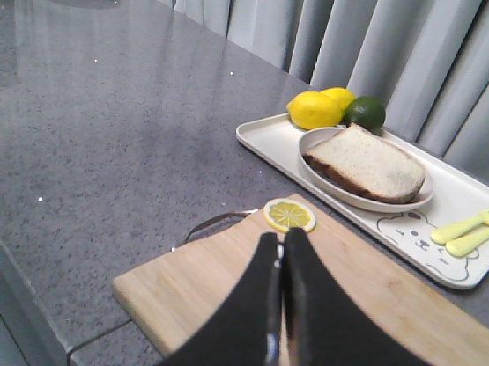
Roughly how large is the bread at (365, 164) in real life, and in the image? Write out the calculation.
Actual span ≈ 13.8 cm
Endpoints: (323, 141), (416, 193)
Span in pixels = √((416 - 323)² + (193 - 141)²) = 107 px
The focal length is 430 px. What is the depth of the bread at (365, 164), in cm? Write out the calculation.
Distance from the camera = focal length · actual span / span in pixels = 430 · 13.8 / 107 = 55.5 cm
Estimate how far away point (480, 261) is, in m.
0.509
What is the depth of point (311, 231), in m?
0.465
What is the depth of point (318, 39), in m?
0.937
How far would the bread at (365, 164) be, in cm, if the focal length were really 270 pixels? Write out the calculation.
Distance from the camera = focal length · actual span / span in pixels = 270 · 13.8 / 107 = 34.8 cm
